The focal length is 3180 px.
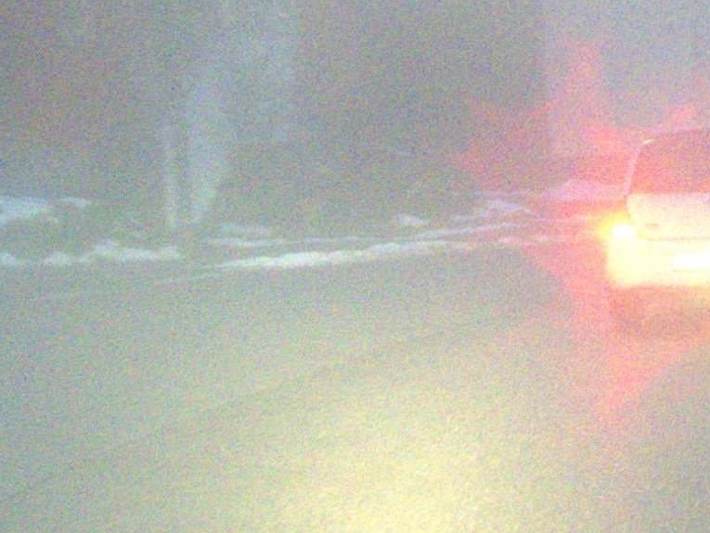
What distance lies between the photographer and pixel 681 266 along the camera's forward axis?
69.4ft

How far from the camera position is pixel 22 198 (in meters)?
30.4

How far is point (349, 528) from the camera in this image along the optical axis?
12.0 m

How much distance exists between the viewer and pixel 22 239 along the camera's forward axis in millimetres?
30141
